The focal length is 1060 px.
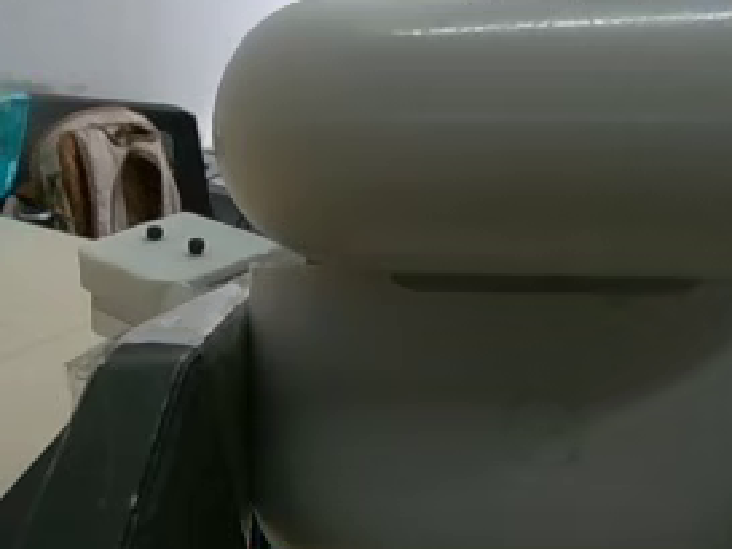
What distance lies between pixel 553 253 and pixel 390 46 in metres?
0.020

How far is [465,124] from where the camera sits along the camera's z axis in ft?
0.247

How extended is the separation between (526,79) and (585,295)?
0.065ft

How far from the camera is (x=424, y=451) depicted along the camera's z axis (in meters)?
0.088

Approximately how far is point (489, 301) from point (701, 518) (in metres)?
0.024

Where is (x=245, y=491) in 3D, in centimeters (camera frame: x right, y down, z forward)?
(-1.0, 1.9, 9.1)

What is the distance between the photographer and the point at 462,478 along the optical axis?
8.7cm

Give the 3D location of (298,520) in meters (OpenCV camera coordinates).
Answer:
(-0.006, 0.021, 0.092)

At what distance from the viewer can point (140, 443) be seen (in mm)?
71

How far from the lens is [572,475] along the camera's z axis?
0.279ft

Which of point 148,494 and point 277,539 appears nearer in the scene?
point 148,494

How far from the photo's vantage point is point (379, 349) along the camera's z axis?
0.292 ft

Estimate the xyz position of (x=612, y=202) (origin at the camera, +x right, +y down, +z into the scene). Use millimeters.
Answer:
(18, -5, 75)

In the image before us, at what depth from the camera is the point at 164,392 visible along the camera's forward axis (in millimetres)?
77

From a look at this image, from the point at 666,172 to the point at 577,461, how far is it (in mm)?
25

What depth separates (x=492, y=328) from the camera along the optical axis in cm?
8.7

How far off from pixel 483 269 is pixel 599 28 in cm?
2.1

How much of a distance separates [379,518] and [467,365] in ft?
0.049

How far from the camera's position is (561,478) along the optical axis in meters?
0.085
